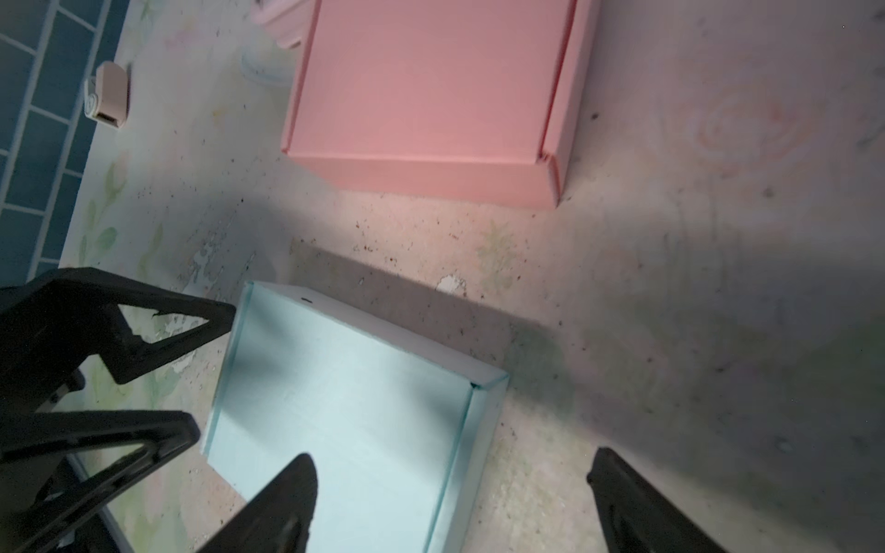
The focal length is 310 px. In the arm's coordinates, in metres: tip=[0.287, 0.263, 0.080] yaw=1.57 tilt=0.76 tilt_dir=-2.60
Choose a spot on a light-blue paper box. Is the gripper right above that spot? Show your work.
Light-blue paper box: pixel (336, 386)
Where the gripper would land: (481, 440)
Gap right in the picture ≈ -0.069 m
Gap up in the picture ≈ 0.017 m
Picture right, in the arm's axes = (cos(yaw), sin(yaw)) = (cos(1.57), sin(1.57)) = (0.001, 1.000)
Picture up, in the arm's axes = (-sin(yaw), cos(yaw)) = (-1.000, 0.001)
Move = gap right · picture right + gap up · picture up = -0.069 · (0.001, 1.000) + 0.017 · (-1.000, 0.001) = (-0.017, -0.069) m
Goal = tip + move = (0.287, 0.263) + (-0.017, -0.069) = (0.270, 0.194) m
Length of the move = √((-0.017)² + (-0.069)²) = 0.071 m
Lined up (within 0.02 m)? 0.071 ≥ 0.02, so no
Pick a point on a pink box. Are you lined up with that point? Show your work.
Pink box: pixel (434, 102)
Where the gripper would land: (481, 440)
Gap right in the picture ≈ -0.014 m
Gap up in the picture ≈ 0.134 m
Picture right, in the arm's axes = (cos(yaw), sin(yaw)) = (cos(1.57), sin(1.57)) = (0.001, 1.000)
Picture up, in the arm's axes = (-sin(yaw), cos(yaw)) = (-1.000, 0.001)
Move = gap right · picture right + gap up · picture up = -0.014 · (0.001, 1.000) + 0.134 · (-1.000, 0.001) = (-0.134, -0.014) m
Goal = tip + move = (0.287, 0.263) + (-0.134, -0.014) = (0.153, 0.249) m
Length of the move = √((-0.134)² + (-0.014)²) = 0.135 m
Lined up (within 0.02 m)? 0.135 ≥ 0.02, so no
